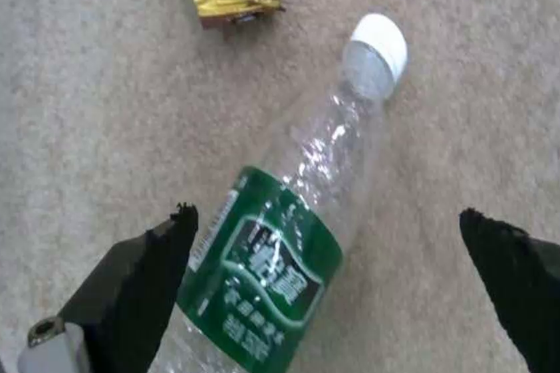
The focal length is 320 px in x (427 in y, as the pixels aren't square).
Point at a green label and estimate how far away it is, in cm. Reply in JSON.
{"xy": [265, 265], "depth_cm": 12.7}
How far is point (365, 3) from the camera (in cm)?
20.6
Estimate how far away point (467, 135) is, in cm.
19.6
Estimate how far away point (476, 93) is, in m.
0.20
